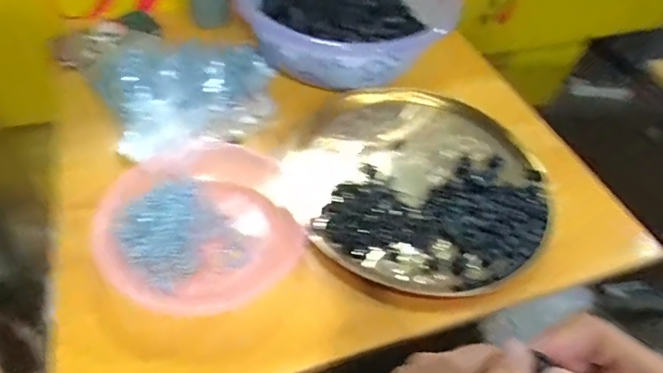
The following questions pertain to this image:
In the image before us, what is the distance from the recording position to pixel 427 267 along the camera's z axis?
1.474 ft

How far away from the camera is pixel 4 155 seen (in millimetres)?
725

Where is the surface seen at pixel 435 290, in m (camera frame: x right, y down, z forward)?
(0.099, 0.099, 0.435)

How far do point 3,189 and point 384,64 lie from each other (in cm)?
65.9

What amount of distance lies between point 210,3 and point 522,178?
0.491m

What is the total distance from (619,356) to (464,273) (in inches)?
8.32

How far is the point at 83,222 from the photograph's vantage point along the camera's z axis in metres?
0.430

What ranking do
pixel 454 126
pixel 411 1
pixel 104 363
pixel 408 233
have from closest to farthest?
pixel 104 363 → pixel 408 233 → pixel 454 126 → pixel 411 1

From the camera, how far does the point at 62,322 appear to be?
38.1 centimetres

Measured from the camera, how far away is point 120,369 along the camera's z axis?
1.221 feet

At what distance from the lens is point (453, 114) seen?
57.9cm

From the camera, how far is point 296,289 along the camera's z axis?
0.426 metres

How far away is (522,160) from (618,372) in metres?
0.341

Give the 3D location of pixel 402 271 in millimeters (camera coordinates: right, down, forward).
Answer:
(68, 83, 441)

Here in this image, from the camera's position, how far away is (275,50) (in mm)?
566

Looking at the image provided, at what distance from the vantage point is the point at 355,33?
598mm

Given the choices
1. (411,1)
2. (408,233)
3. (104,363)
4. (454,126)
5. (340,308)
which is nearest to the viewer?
(104,363)

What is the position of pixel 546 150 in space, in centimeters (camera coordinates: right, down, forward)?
(27.5, -4.5, 58.8)

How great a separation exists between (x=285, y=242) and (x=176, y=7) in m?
0.452

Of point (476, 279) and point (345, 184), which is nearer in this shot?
point (476, 279)

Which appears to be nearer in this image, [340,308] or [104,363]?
[104,363]

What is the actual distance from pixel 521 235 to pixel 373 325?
0.182 metres

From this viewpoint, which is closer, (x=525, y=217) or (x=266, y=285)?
(x=266, y=285)
